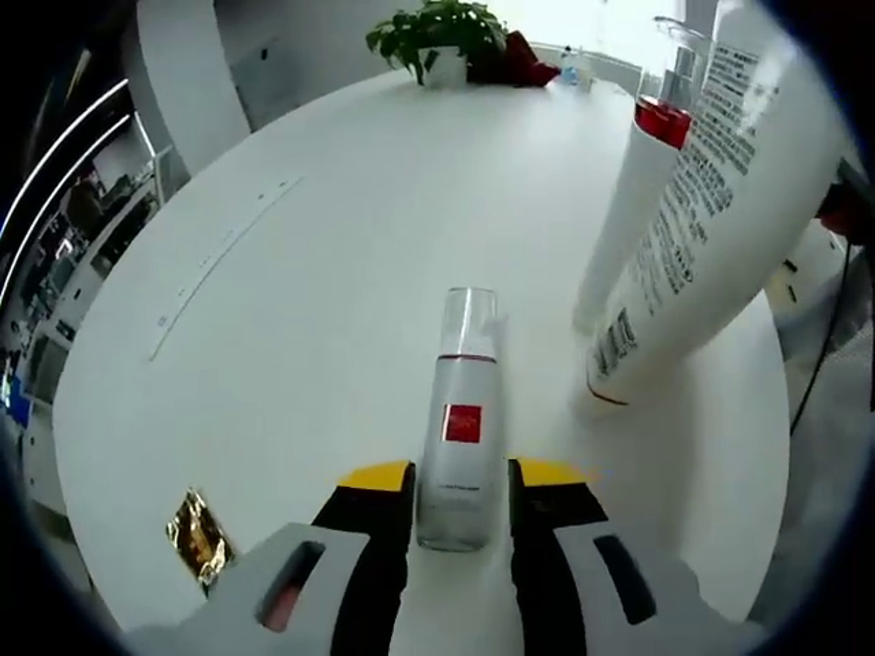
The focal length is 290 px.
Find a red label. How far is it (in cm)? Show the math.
Location: (460, 417)
Edge pixels: (443, 422), (480, 425)
Size in the image = sqrt((480 - 443)^2 + (425 - 422)^2) = 37 px
Physical size ≈ 1.5 cm
Depth = focal length * physical size / size in the image = 290 * 1.5 / 37 = 11.8 cm
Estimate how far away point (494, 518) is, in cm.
11.1
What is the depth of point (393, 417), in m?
0.143
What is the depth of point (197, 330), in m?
0.189
